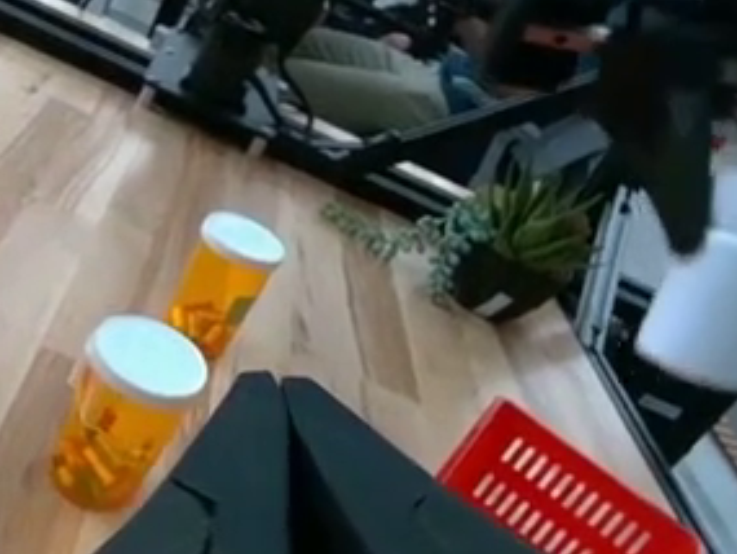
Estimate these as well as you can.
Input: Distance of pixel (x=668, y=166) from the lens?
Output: Approx. 0.327m
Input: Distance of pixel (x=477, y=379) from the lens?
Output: Approx. 0.588m
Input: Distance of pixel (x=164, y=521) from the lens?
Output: Approx. 0.065m
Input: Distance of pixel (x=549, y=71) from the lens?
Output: Approx. 0.366m
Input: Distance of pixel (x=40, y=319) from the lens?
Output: Approx. 0.395m
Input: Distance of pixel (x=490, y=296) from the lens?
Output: Approx. 0.667m
